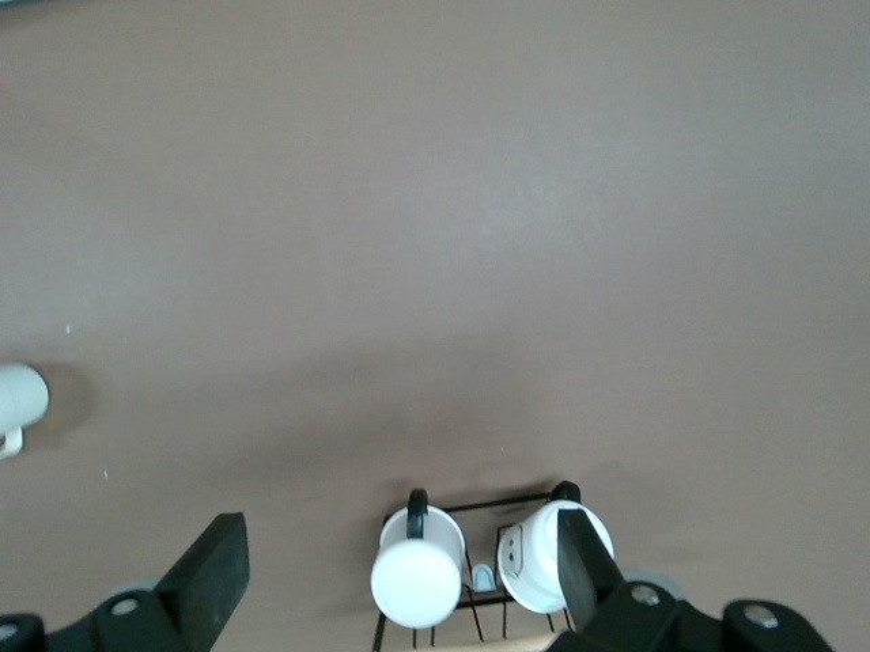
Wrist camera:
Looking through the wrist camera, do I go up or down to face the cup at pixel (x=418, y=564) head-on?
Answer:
Down.
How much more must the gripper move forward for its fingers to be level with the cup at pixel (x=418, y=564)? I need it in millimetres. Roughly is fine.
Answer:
310 mm.
